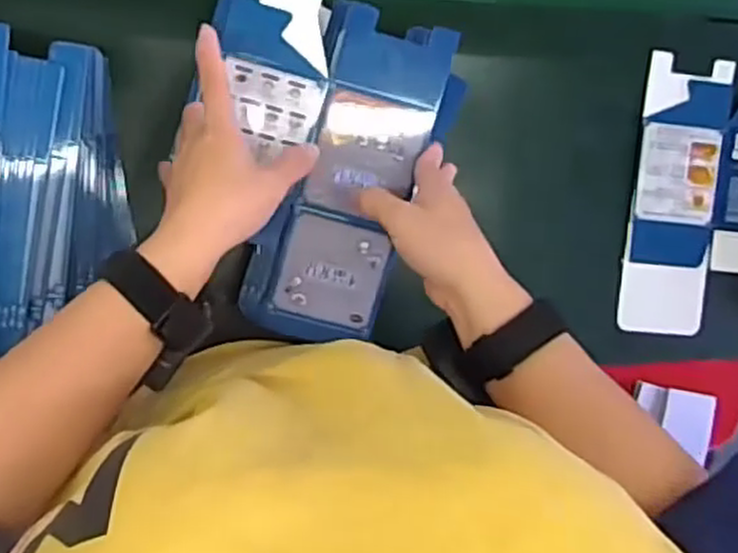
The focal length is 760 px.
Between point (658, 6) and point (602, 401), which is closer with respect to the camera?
point (602, 401)

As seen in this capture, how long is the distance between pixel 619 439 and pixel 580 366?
4.4 cm

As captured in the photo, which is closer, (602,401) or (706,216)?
(602,401)

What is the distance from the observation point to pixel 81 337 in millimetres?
376

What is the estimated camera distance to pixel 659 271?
0.683m

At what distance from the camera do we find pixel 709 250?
69.0cm

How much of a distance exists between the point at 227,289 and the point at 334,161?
12.6cm

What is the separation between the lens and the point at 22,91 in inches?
15.87

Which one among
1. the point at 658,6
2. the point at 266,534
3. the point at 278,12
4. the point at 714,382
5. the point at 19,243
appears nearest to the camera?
the point at 266,534

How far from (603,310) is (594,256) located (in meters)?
0.047

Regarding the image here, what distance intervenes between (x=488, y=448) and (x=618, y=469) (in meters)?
0.187

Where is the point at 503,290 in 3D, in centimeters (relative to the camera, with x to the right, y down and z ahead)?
(7.7, 0.8, 45.0)

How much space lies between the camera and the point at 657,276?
68.3 cm

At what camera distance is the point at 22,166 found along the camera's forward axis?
0.410 metres

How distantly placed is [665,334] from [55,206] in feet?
1.697

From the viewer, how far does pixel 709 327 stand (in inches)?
27.53

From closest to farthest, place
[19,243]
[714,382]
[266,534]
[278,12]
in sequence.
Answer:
[266,534] < [19,243] < [278,12] < [714,382]

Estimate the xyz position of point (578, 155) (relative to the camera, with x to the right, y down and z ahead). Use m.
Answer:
(0.175, -0.103, 0.657)

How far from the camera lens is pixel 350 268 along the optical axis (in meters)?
0.553

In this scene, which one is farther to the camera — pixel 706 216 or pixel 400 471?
pixel 706 216

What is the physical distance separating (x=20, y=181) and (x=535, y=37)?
42.9 cm

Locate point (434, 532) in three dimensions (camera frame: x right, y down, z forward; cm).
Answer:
(2.1, 8.4, 26.0)

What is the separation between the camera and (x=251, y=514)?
0.855ft
